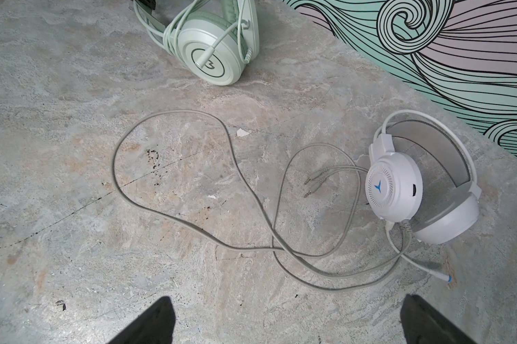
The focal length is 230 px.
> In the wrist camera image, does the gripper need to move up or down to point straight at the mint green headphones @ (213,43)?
Up.
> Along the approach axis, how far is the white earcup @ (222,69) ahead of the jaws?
331 millimeters.
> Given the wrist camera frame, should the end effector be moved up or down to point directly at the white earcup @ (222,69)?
Up.
